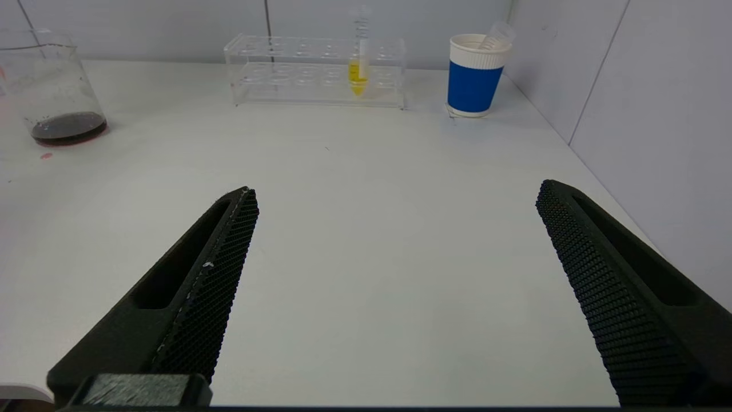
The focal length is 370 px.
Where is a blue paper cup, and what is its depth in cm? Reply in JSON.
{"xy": [476, 63], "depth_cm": 45.4}
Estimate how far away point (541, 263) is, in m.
0.297
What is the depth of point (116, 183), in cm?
36.1
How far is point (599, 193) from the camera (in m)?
0.380
